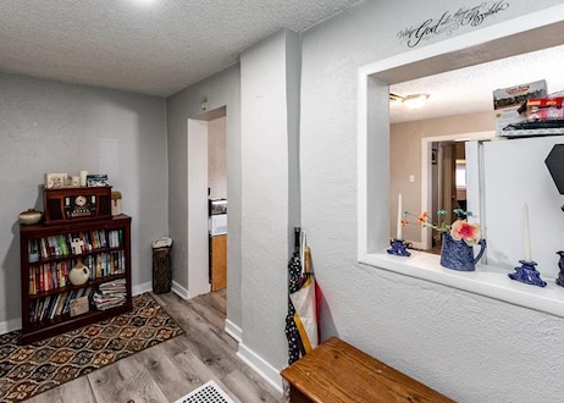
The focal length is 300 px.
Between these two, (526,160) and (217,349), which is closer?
(526,160)

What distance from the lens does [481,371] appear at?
1.33 m

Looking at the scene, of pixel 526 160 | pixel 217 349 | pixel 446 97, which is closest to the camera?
pixel 526 160

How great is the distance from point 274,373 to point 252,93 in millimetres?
1978

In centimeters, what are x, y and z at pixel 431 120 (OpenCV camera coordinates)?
(253, -139, 539)

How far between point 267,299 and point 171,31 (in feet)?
6.30

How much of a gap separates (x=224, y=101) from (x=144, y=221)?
1.76 m

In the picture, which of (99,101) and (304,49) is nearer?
(304,49)

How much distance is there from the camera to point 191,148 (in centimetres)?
318

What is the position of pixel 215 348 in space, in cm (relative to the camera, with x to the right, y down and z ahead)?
(-56, 122, 243)

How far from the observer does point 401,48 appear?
1.53 m

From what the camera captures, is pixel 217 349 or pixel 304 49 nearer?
pixel 304 49

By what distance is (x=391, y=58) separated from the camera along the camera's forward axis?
1552 millimetres

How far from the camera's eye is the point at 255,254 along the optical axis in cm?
219

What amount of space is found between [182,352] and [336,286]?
4.68 feet

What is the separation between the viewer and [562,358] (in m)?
1.15

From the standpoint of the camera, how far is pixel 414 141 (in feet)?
18.5

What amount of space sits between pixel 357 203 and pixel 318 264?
0.48 metres

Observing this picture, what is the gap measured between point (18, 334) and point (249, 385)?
87.1 inches

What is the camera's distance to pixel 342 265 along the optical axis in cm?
179

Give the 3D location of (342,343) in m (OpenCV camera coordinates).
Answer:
(0.34, 0.82, 1.74)

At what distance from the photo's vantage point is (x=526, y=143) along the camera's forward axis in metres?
1.42

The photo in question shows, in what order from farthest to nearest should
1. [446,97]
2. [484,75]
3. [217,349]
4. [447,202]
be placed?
[447,202] > [446,97] > [484,75] > [217,349]
